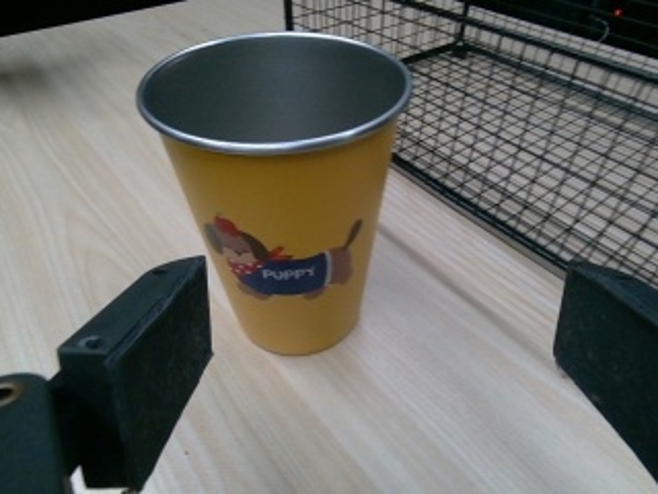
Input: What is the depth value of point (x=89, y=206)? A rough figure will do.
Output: 27 centimetres
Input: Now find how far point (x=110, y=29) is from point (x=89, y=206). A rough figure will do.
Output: 33 centimetres
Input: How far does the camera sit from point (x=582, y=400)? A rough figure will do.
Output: 18 centimetres
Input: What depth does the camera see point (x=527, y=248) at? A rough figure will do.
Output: 24 centimetres
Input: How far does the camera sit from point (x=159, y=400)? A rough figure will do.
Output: 7 centimetres
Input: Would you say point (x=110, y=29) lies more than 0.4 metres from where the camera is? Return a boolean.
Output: true
